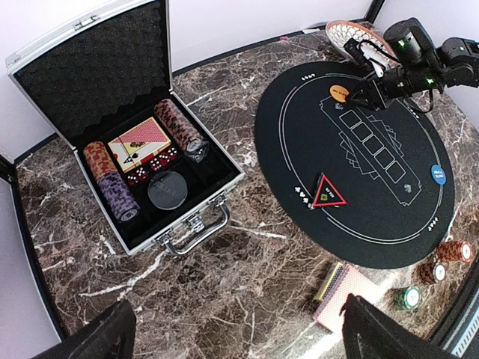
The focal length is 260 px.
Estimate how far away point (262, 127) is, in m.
0.455
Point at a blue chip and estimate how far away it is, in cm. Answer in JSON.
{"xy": [438, 173], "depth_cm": 44.4}
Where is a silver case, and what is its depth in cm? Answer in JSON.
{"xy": [107, 11], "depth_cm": 21.5}
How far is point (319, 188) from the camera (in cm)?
40.1
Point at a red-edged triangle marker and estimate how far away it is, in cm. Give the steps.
Position in the image: (328, 197)
Endpoints: (327, 178), (330, 206)
Apparent size = sqrt((330 - 327)**2 + (206 - 178)**2) = 28 px
Real size ~ 4.6 cm
Distance from the camera = focal length * real size / apparent size = 260 * 4.6 / 28 = 42.7 cm
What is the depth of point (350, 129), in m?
0.471
